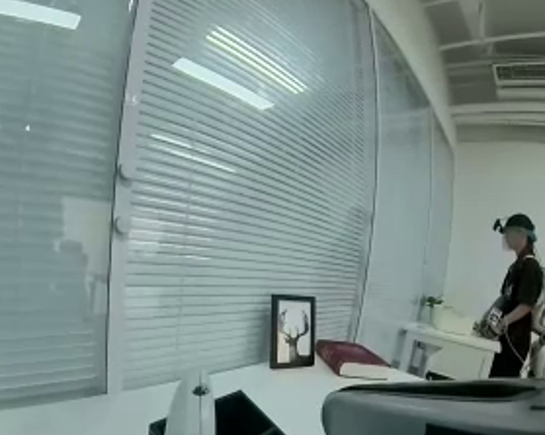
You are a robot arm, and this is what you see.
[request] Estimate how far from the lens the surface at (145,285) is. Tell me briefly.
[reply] 529 mm or so.
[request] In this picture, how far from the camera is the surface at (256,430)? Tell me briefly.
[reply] Around 271 mm.
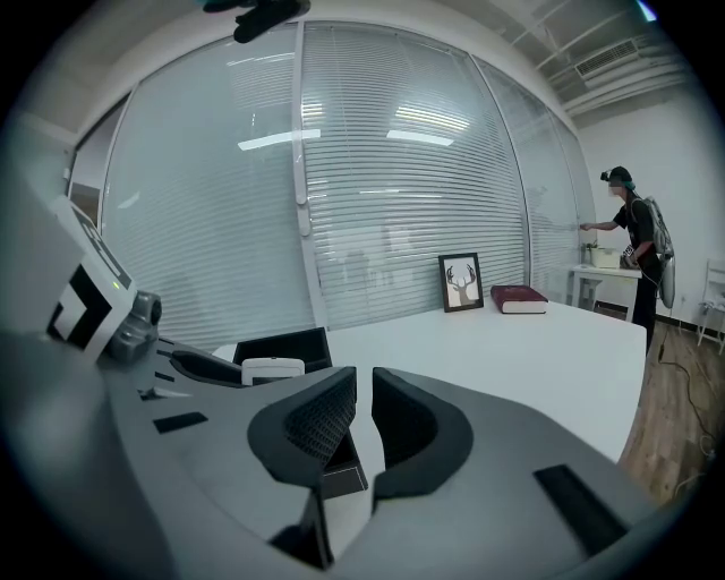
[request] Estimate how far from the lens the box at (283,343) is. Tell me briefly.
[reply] 234 mm or so.
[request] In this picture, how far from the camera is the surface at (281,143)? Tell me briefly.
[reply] Around 450 mm.
